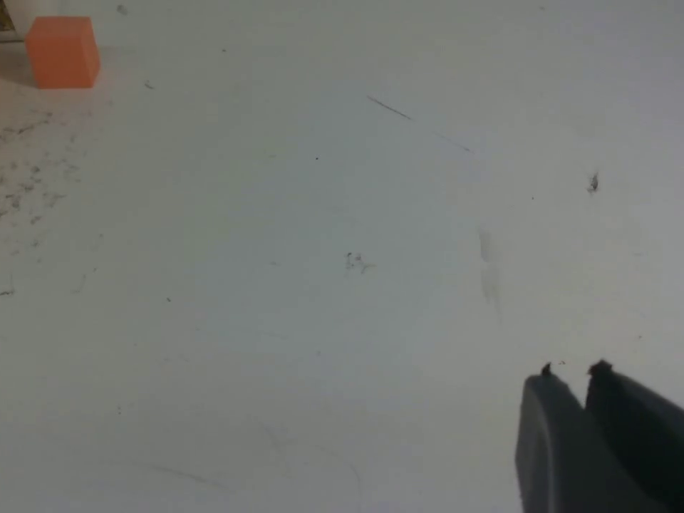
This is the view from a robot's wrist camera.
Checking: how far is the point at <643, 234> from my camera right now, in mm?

349 mm

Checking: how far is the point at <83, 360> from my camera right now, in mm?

271 mm

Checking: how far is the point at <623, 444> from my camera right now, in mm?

91 mm

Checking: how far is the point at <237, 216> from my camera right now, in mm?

345 mm

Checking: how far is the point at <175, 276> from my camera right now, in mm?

310 mm

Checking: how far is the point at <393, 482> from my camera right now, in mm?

236 mm

